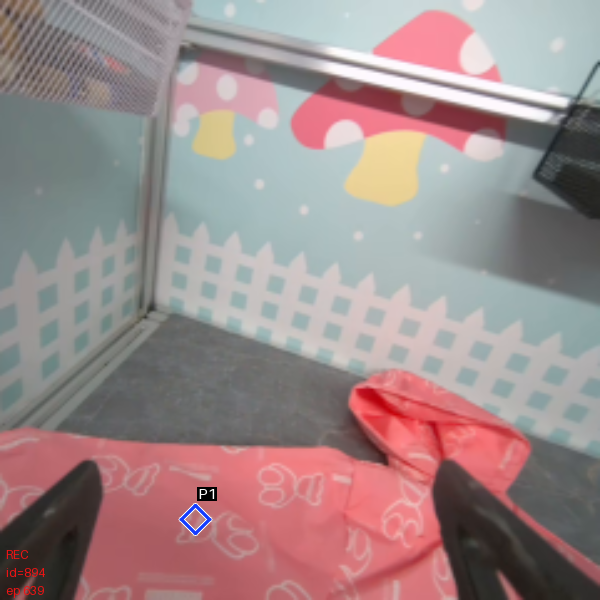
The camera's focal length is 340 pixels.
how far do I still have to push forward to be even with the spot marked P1 12.4 centimetres
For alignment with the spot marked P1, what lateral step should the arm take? left: 6.1 centimetres
